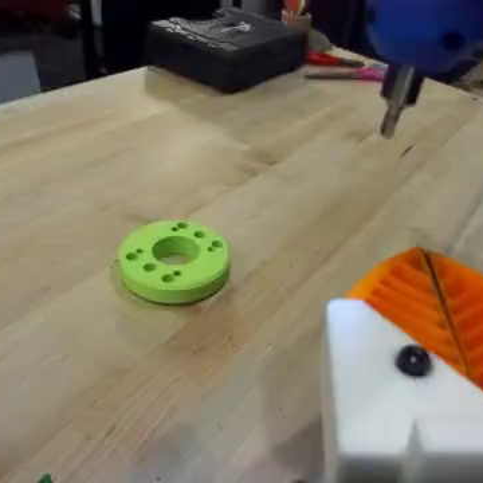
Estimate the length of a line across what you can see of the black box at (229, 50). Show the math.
True size: about 23.8 cm
Edges: (150, 27), (294, 69)
Size in pixels = sqrt((294 - 150)^2 + (69 - 27)^2) = 150 px
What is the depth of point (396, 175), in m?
0.612
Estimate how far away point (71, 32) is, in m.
3.207
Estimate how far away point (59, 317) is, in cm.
35.2
